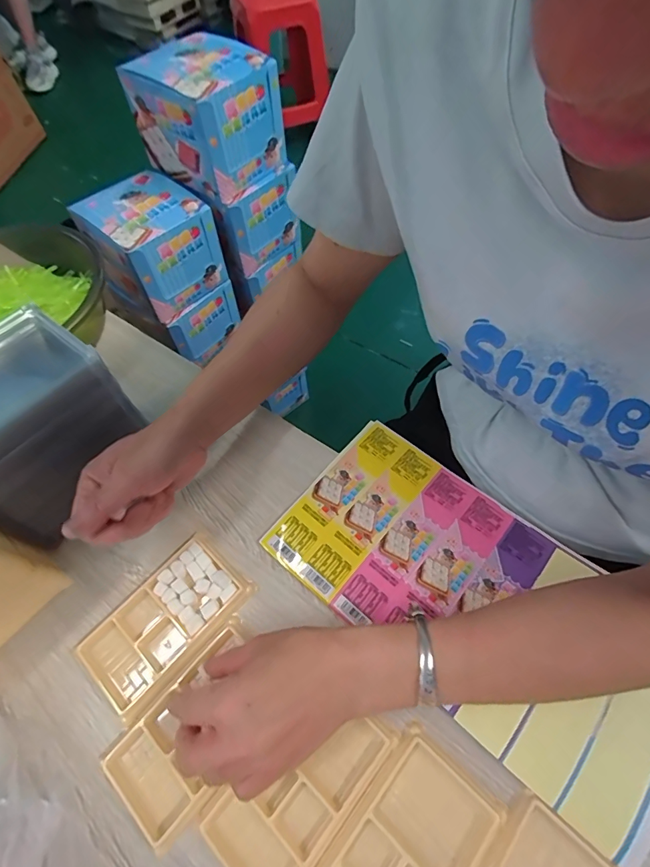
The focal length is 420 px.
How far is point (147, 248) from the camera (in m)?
0.608
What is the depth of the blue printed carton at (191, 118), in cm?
62.0
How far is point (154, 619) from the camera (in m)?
0.351
